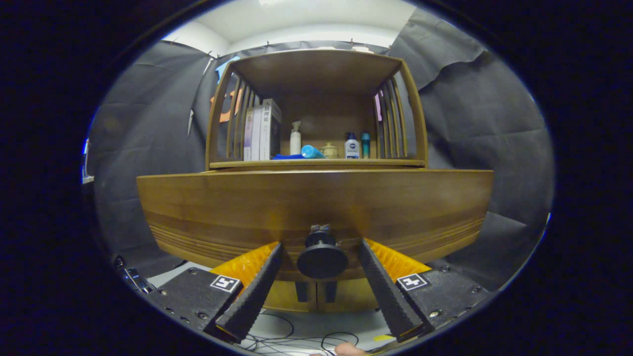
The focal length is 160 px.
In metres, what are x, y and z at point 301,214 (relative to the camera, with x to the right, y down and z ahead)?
(-0.017, 0.033, 0.137)

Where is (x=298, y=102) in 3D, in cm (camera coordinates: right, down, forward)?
(-9.9, -40.7, 63.4)

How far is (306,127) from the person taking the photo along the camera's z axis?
653mm

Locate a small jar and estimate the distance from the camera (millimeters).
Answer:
(329,150), 592 millimeters

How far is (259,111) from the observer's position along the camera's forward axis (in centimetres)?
48.5

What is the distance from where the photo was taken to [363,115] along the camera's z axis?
64.7 cm

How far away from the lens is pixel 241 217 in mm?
135

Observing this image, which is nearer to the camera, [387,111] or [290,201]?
[290,201]

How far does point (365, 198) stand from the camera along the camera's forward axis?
0.447 ft

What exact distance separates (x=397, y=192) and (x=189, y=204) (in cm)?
22.0

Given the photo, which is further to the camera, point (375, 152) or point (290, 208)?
point (375, 152)

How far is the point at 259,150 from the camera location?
19.96 inches

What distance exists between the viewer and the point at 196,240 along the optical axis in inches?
5.43

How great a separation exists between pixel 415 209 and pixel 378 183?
0.057 m

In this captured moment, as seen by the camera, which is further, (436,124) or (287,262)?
(436,124)

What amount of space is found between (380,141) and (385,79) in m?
0.311

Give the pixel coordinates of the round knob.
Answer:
(321,258)

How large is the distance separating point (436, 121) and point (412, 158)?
0.713 m

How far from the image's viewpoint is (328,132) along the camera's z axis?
0.657m
